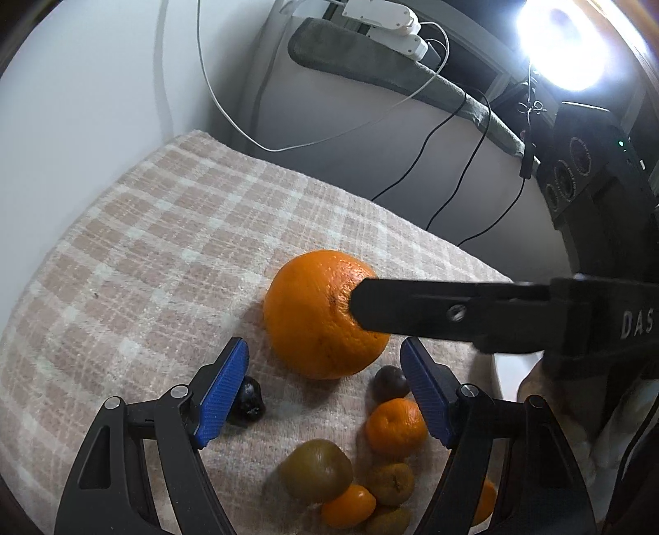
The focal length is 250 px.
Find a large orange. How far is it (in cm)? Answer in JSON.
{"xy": [314, 333], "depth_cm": 11.2}
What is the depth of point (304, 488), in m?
0.080
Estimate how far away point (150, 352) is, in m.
0.108
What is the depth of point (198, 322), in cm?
13.2
